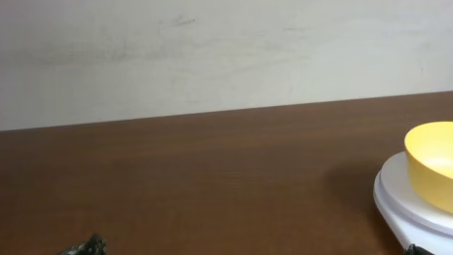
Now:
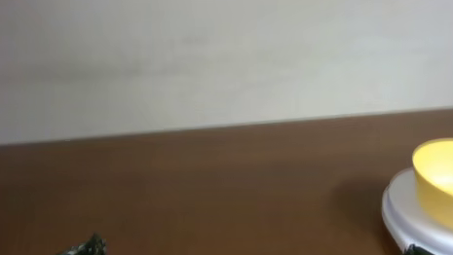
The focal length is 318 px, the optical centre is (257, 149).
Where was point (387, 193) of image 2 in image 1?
[379, 176]
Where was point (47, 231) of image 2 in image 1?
[37, 219]
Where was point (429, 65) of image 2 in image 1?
[422, 48]
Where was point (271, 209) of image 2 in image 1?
[263, 194]
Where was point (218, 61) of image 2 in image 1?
[209, 46]
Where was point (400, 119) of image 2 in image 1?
[393, 103]
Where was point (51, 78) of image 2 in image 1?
[36, 64]
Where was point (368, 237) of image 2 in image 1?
[360, 220]
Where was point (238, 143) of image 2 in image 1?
[230, 129]
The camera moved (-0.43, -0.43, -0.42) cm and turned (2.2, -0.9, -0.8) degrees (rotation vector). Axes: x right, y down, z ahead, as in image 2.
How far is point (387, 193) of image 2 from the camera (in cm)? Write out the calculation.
Same point in image 1: (379, 176)
Lens distortion: small
With the camera's turn undone = (379, 176) rotated by (-2.2, 0.9, 0.8) degrees = (385, 190)
Parallax in y = 190 - 193 = -3 px, too small to triangulate
Depth by eye ~ 37.0 cm
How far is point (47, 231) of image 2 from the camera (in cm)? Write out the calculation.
Same point in image 1: (37, 219)
Lens distortion: small
With the camera's turn undone = (37, 219) rotated by (-2.2, 0.9, 0.8) degrees = (41, 228)
Parallax in x = 41 - 47 = -6 px, too small to triangulate
Depth by eye ~ 38.0 cm
